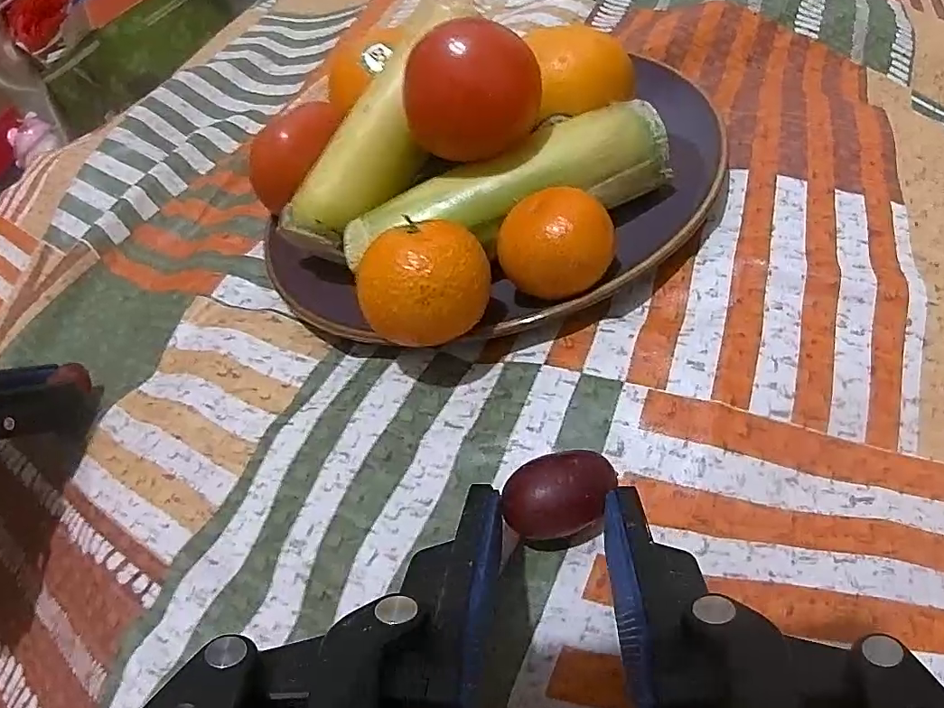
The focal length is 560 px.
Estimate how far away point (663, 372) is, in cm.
15.6
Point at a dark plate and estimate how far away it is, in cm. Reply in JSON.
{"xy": [655, 226], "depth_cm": 17.6}
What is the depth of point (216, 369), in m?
0.183
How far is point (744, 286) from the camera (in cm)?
16.9
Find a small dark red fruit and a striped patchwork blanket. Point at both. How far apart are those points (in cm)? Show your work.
Small dark red fruit: pixel (555, 495), depth ≈ 12.1 cm
Striped patchwork blanket: pixel (896, 396), depth ≈ 14.5 cm
Gap in the image plane ≈ 10.5 cm
Depth gap = 14.5 - 12.1 = 2.4 cm
Total distance = √(gap in the image plane² + depth gap²) = √(10.5² + 2.4²) = 10.8 cm
